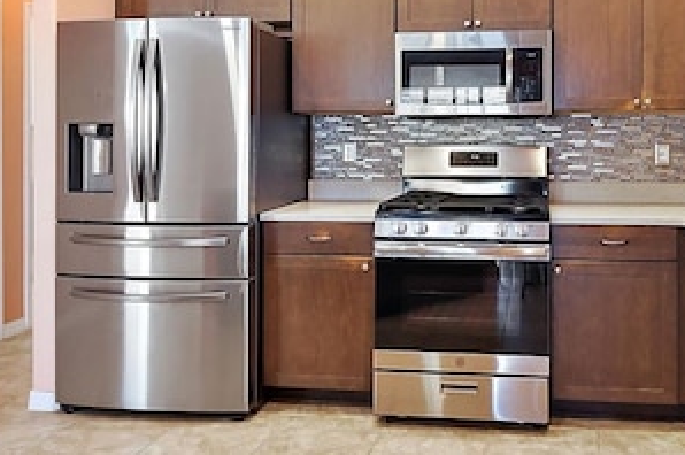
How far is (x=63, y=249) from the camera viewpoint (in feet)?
10.7

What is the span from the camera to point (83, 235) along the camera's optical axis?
10.6 feet

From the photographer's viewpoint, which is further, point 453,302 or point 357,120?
point 357,120

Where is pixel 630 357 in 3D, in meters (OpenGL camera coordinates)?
(1.22, -0.54, -2.78)

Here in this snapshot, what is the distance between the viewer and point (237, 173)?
302 cm

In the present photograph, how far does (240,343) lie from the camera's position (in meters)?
3.13

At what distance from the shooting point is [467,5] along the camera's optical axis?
3.05 metres

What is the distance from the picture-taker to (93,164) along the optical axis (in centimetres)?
319

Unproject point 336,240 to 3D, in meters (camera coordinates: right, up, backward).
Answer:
(-0.01, -0.04, -3.11)

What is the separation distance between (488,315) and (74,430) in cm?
180

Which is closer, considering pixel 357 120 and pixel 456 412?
pixel 456 412

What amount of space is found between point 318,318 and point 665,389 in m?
1.53

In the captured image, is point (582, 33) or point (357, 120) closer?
point (582, 33)

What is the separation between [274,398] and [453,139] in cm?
149

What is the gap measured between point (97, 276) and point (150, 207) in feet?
1.30

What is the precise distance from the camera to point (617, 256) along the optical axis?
274 centimetres

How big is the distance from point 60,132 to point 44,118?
0.40 ft

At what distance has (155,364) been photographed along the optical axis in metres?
3.22

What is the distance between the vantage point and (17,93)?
4.38 metres

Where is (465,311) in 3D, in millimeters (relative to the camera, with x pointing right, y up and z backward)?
(536, -348, -2911)

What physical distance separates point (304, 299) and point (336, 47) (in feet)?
3.96
